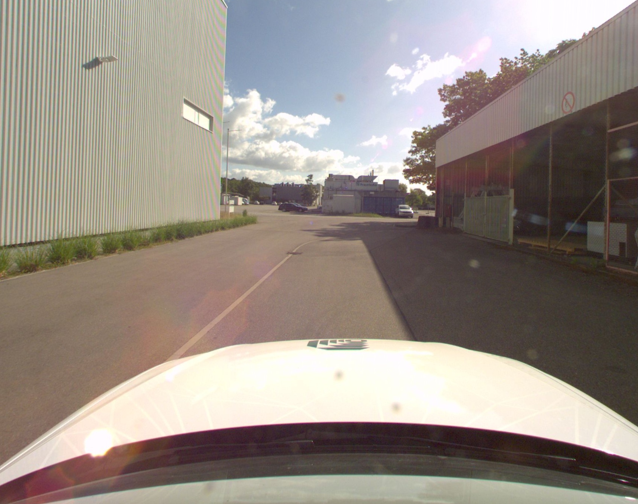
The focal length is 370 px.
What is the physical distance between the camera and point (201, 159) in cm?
2097

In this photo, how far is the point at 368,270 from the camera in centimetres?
864

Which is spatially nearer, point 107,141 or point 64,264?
point 64,264

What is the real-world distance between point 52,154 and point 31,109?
4.35 feet

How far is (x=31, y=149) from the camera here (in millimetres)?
9851

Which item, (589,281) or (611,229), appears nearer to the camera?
(589,281)

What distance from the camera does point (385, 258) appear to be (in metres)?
10.3

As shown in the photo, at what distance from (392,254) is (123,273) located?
710cm

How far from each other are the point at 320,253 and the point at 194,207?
11426 mm

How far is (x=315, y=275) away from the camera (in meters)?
8.15

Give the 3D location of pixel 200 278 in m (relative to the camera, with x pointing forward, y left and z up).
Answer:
(7.84, 2.43, -0.50)

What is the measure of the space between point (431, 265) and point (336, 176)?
50384 mm

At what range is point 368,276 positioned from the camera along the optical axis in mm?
7844

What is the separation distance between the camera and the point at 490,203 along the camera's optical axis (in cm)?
1515

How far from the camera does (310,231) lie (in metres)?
20.4

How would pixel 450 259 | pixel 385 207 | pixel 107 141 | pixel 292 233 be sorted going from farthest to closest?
1. pixel 385 207
2. pixel 292 233
3. pixel 107 141
4. pixel 450 259

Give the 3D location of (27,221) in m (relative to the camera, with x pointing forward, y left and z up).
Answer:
(10.07, 7.76, 0.85)

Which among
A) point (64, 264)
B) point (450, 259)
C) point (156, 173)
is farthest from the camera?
point (156, 173)

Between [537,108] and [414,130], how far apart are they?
23.3m

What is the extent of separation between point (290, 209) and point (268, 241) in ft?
153

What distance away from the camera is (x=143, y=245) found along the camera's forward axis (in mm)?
11258

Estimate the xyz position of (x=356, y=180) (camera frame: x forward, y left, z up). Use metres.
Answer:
(63.59, -6.88, 12.52)
